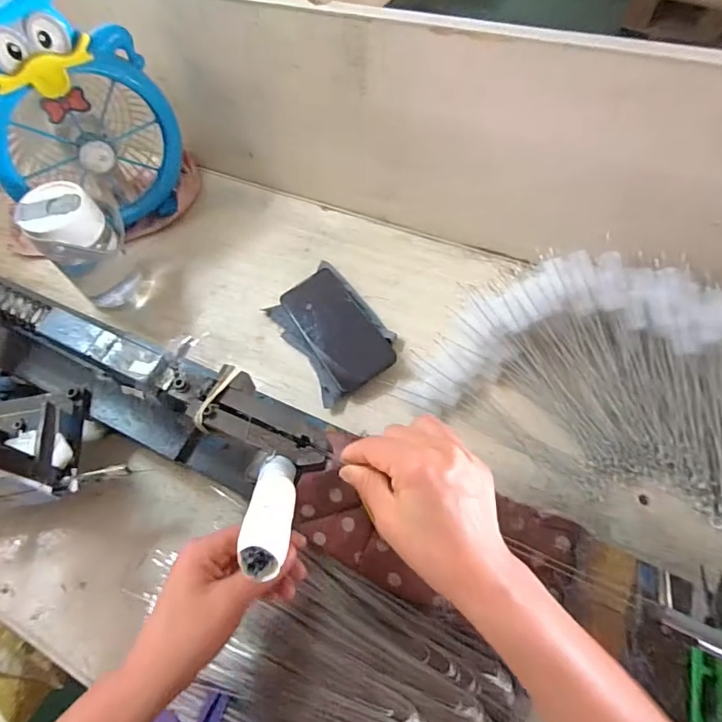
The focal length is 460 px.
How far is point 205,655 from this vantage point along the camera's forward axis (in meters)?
0.31

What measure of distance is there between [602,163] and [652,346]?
0.643 ft

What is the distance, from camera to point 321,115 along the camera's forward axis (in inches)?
22.20

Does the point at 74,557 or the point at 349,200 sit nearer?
the point at 74,557

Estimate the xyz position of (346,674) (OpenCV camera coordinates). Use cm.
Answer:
(-1.4, 25.5, 40.5)

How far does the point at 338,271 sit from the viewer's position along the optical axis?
2.035 feet

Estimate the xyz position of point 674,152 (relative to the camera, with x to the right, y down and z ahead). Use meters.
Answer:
(0.292, -0.197, 0.446)

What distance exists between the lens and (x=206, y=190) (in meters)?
0.69

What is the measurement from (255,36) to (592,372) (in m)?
0.53

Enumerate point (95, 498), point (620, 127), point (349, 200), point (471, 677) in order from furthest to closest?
point (349, 200) → point (95, 498) → point (620, 127) → point (471, 677)

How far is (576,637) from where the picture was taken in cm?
28.7

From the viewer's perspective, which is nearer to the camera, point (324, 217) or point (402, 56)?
point (402, 56)

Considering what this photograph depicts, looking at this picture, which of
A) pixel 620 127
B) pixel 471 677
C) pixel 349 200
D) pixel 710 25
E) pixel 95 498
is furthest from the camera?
pixel 710 25

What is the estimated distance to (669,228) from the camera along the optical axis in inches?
19.87

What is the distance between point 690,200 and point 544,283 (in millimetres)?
153

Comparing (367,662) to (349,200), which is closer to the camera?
(367,662)

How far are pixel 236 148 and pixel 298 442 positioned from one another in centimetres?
49.4

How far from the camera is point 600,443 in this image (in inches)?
19.82

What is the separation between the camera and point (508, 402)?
531 mm

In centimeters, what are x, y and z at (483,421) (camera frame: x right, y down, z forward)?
(13.0, 6.3, 52.3)

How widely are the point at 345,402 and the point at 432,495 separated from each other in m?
0.26

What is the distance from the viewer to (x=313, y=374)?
1.808 feet

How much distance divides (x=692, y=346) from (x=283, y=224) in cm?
50.7
